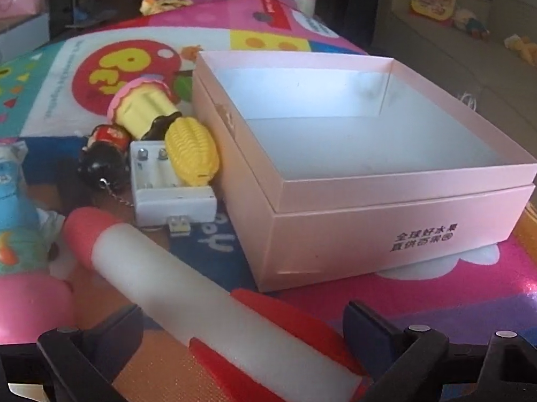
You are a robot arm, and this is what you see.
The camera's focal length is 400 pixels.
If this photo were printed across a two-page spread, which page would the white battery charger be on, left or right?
left
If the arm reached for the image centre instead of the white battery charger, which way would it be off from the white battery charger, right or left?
right
